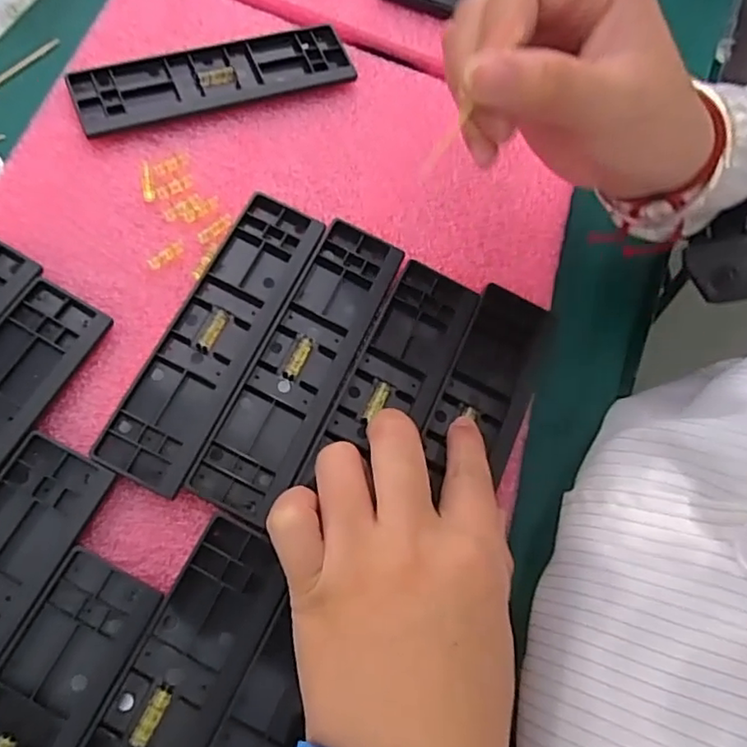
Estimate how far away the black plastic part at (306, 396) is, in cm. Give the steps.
Edge pixels: (373, 236), (227, 509)
Actual size ≈ 15.0 cm
Size in the image = √((373 - 227)² + (509 - 236)²) = 310 px
Focal length ≈ 600 px
Depth = focal length · actual size / size in the image = 600 · 15.0 / 310 = 29.0 cm
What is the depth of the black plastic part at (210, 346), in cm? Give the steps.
Edge pixels: (284, 205), (130, 477)
Actual size ≈ 15.0 cm
Size in the image = √((284 - 130)² + (477 - 205)²) = 313 px
Depth = focal length · actual size / size in the image = 600 · 15.0 / 313 = 28.8 cm
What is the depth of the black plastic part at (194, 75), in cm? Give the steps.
Edge pixels: (74, 107), (345, 48)
Actual size ≈ 15.6 cm
Size in the image = √((345 - 74)² + (107 - 48)²) = 277 px
Depth = focal length · actual size / size in the image = 600 · 15.6 / 277 = 33.8 cm
